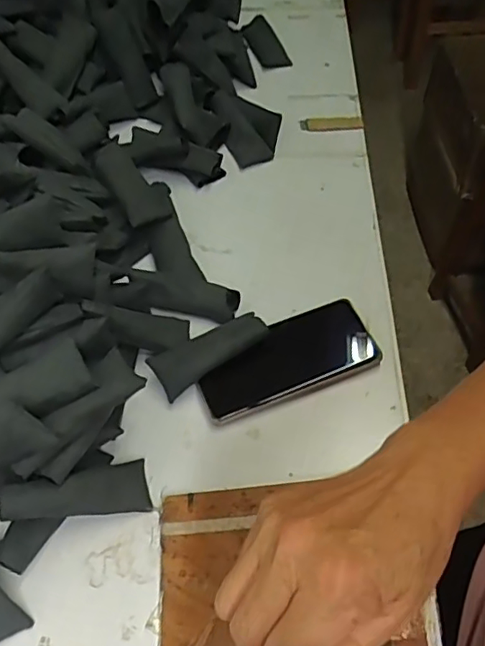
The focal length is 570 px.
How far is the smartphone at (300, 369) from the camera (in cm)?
50.7
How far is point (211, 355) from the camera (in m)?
0.488
